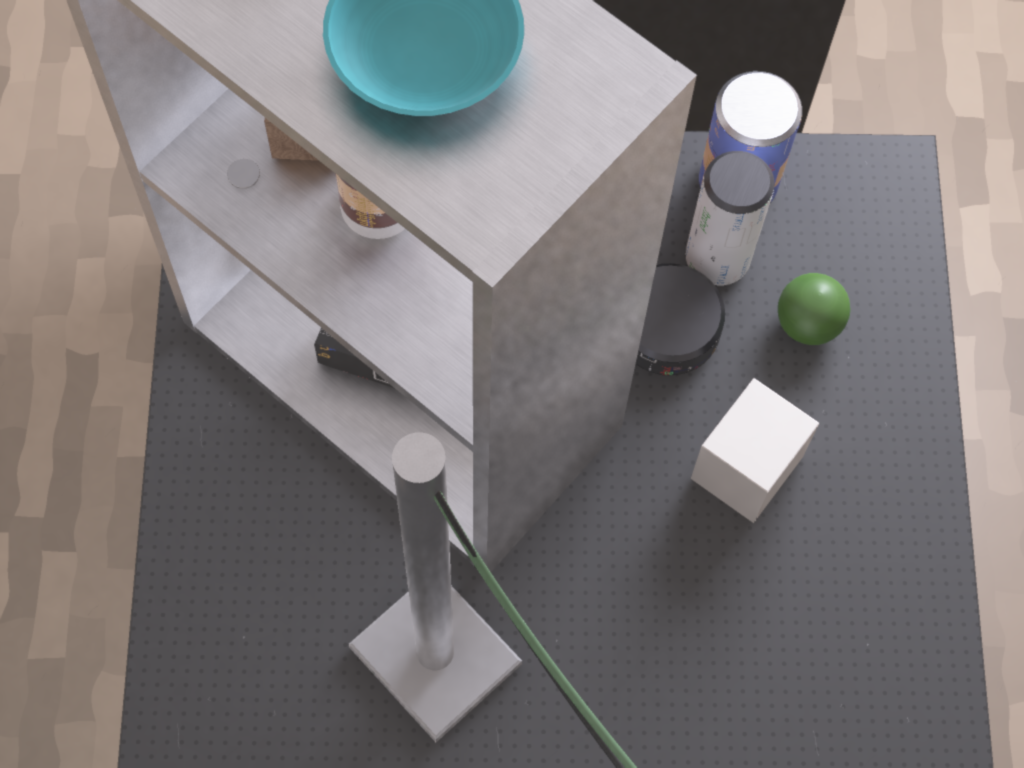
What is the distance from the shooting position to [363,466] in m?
1.392

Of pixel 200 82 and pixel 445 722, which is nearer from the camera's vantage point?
pixel 200 82

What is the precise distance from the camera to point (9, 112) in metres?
2.539

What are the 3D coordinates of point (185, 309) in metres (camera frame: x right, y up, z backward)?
(-0.253, 0.058, -1.409)

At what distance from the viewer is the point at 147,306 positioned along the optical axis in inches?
95.73

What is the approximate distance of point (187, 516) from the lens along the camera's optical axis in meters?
1.388

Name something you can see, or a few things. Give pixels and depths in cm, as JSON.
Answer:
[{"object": "bowl", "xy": [423, 50], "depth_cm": 94.3}]

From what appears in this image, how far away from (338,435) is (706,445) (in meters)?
0.284

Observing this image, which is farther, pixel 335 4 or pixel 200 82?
pixel 200 82

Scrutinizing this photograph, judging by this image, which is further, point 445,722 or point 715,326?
point 715,326

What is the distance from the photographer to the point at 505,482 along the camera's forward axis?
1.212 metres

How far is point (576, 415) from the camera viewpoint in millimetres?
1257

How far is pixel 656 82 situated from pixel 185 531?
60.9 cm

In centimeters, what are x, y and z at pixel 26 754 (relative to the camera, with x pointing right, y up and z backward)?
(-58.8, -44.9, -220.6)

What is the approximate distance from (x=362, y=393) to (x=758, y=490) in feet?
1.035

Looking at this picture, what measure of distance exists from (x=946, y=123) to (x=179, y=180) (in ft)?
5.287

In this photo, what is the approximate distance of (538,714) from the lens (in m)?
1.336

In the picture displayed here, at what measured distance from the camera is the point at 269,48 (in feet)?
3.105
